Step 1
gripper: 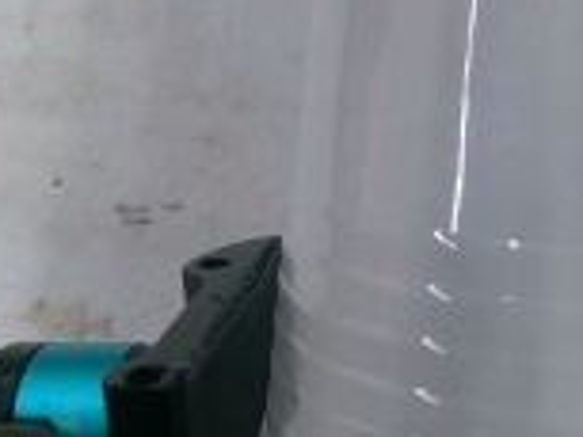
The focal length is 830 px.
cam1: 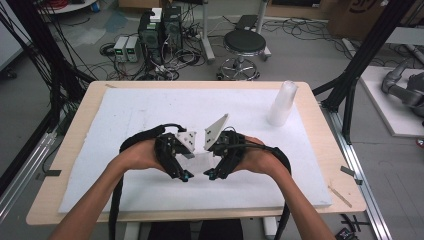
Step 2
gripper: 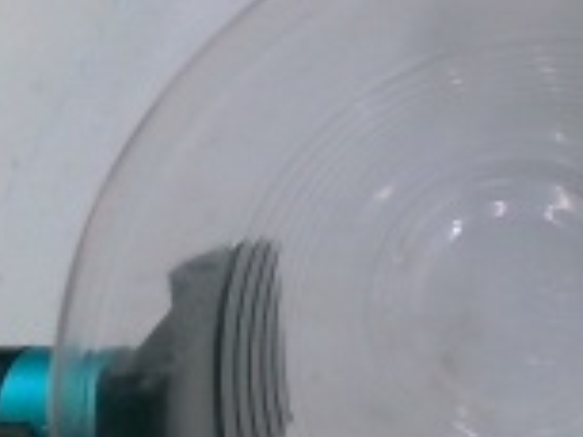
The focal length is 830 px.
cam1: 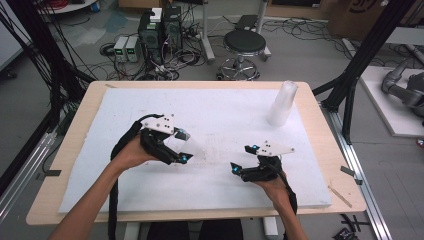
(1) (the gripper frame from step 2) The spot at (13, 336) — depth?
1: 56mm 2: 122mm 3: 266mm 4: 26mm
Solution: 3
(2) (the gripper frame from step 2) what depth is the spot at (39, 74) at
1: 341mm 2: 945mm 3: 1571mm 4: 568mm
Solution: 1
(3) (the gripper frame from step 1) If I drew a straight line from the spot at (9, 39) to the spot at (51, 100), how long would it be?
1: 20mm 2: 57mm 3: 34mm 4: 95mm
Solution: 1
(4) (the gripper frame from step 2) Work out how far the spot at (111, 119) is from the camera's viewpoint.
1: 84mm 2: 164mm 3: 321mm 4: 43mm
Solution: 3
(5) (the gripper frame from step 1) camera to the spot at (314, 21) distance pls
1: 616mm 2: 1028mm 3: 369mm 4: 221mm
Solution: 4
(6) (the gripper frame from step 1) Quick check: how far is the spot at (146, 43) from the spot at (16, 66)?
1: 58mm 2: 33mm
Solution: 2
